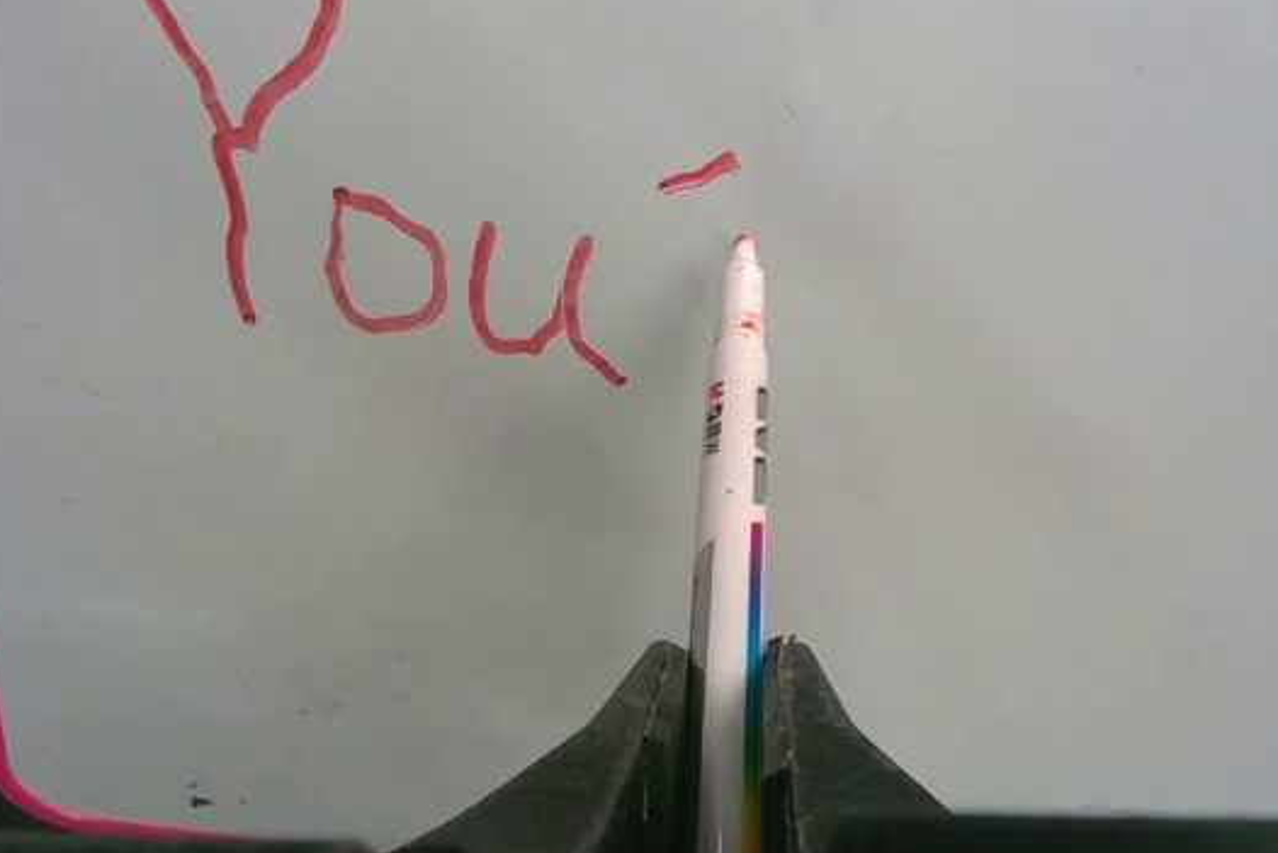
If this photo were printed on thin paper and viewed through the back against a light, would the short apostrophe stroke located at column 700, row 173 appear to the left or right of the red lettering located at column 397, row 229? Left
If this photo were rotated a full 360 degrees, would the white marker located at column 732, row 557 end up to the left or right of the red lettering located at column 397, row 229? Right
